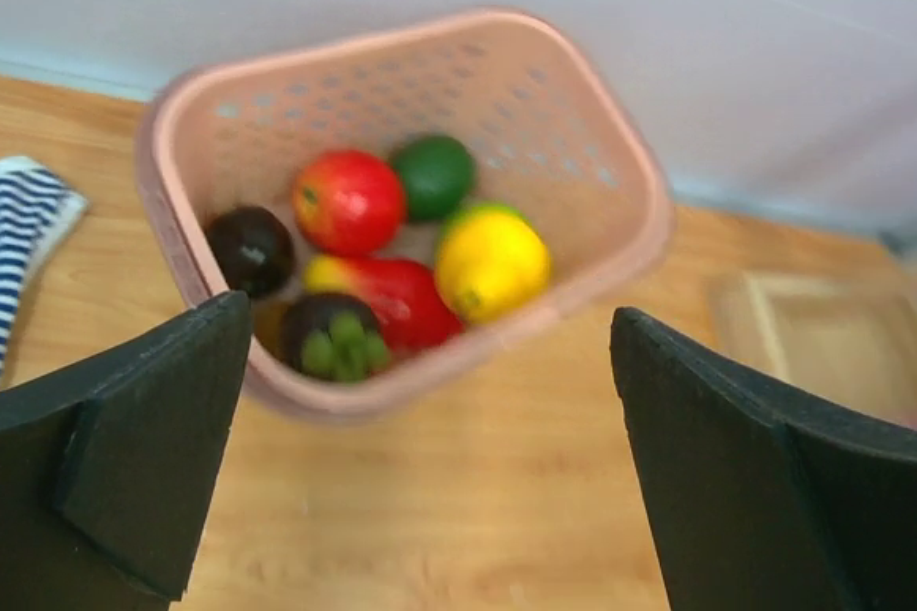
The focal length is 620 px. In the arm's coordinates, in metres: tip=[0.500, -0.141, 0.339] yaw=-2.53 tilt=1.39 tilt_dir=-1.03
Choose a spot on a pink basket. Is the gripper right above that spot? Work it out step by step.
Pink basket: pixel (490, 78)
Where the gripper would land: (271, 476)
Offset right in the picture ≈ 0.106 m
Offset up in the picture ≈ 0.271 m
Picture right, in the arm's axes = (cos(yaw), sin(yaw)) = (cos(-2.53), sin(-2.53)) = (-0.819, -0.574)
Picture up, in the arm's axes = (-sin(yaw), cos(yaw)) = (0.574, -0.819)
Move = offset right * picture right + offset up * picture up = 0.106 * (-0.819, -0.574) + 0.271 * (0.574, -0.819) = (0.069, -0.283) m
New position = tip + move = (0.500, -0.141) + (0.069, -0.283) = (0.569, -0.424) m
Distance to move = sqrt(0.069^2 + (-0.283)^2) = 0.291 m
Lined up (within 0.02 m)? 0.291 >= 0.02, so no
